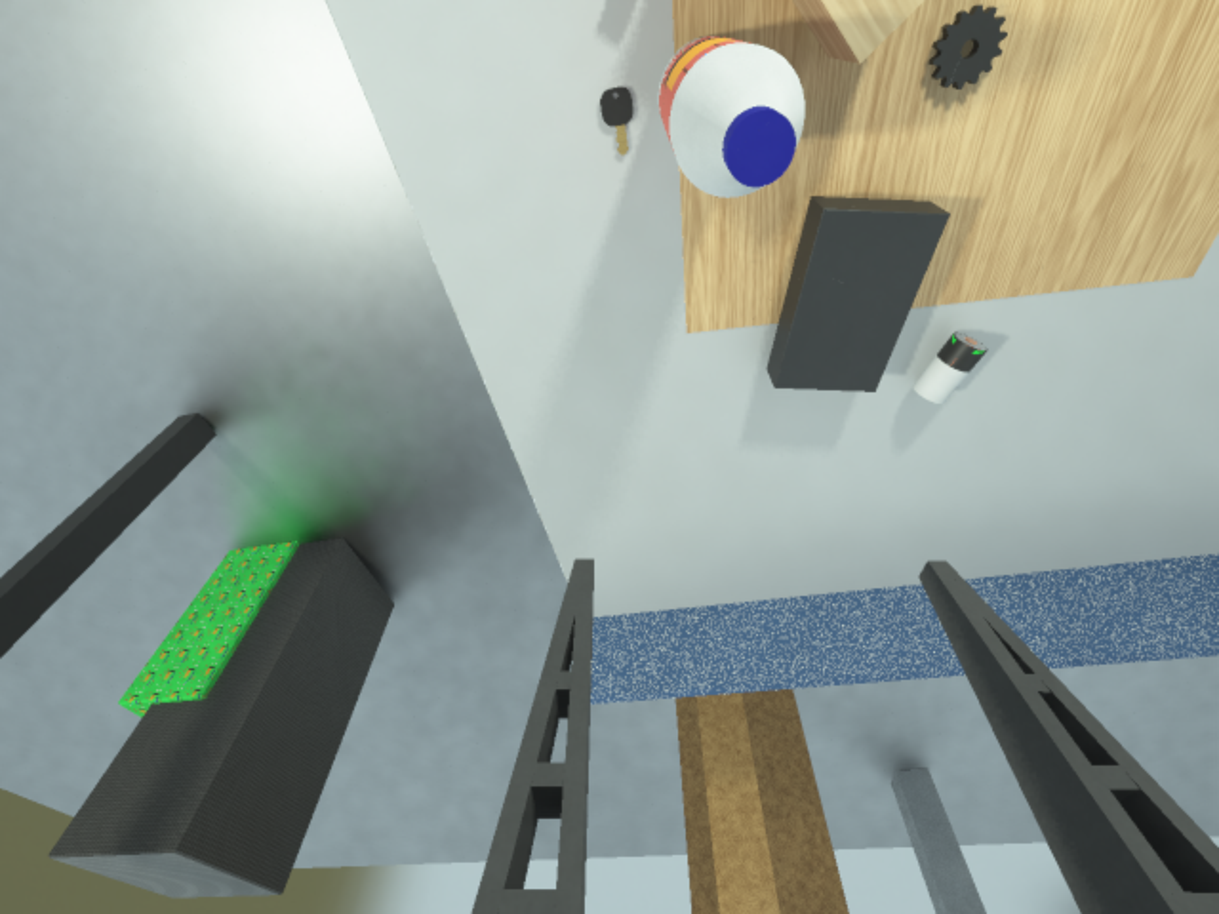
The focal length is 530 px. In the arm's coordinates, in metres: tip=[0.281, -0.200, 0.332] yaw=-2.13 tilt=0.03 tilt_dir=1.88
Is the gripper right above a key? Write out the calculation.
Key: pixel (618, 113)
Where the gripper would land: (656, 152)
Gap right in the image ≈ -0.032 m
Gap up in the image ≈ 0.026 m
Image right, in the arm's axes = (cos(yaw), sin(yaw)) = (cos(-2.13), sin(-2.13)) = (-0.531, -0.848)
Image up, in the arm's axes = (-sin(yaw), cos(yaw)) = (0.848, -0.531)
Move = gap right · image right + gap up · image up = -0.032 · (-0.531, -0.848) + 0.026 · (0.848, -0.531) = (0.039, 0.013) m
Target = tip + move = (0.281, -0.200) + (0.039, 0.013) = (0.320, -0.187) m
Distance to move = √(0.039² + 0.013²) = 0.041 m
Lined up (within 0.02 m)? 0.041 ≥ 0.02, so no
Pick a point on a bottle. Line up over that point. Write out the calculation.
Bottle: pixel (720, 103)
Where the gripper would land: (656, 152)
Gap right in the image ≈ 0.018 m
Gap up in the image ≈ 0.050 m
Image right, in the arm's axes = (cos(yaw), sin(yaw)) = (cos(-2.13), sin(-2.13)) = (-0.531, -0.848)
Image up, in the arm's axes = (-sin(yaw), cos(yaw)) = (0.848, -0.531)
Move = gap right · image right + gap up · image up = 0.018 · (-0.531, -0.848) + 0.050 · (0.848, -0.531) = (0.033, -0.042) m
Target = tip + move = (0.281, -0.200) + (0.033, -0.042) = (0.314, -0.242) m
Distance to move = √(0.033² + (-0.042)²) = 0.053 m
Lined up to begin with (within 0.02 m)? 0.053 ≥ 0.02, so no
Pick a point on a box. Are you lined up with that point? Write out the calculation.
Box: pixel (852, 290)
Where the gripper would land: (656, 152)
Gap right in the image ≈ 0.168 m
Gap up in the image ≈ -0.093 m
Image right, in the arm's axes = (cos(yaw), sin(yaw)) = (cos(-2.13), sin(-2.13)) = (-0.531, -0.848)
Image up, in the arm's axes = (-sin(yaw), cos(yaw)) = (0.848, -0.531)
Move = gap right · image right + gap up · image up = 0.168 · (-0.531, -0.848) + (-0.093) · (0.848, -0.531) = (-0.168, -0.093) m
Target = tip + move = (0.281, -0.200) + (-0.168, -0.093) = (0.113, -0.293) m
Distance to move = √((-0.168)² + (-0.093)²) = 0.192 m
Lined up (within 0.02 m)? 0.192 ≥ 0.02, so no
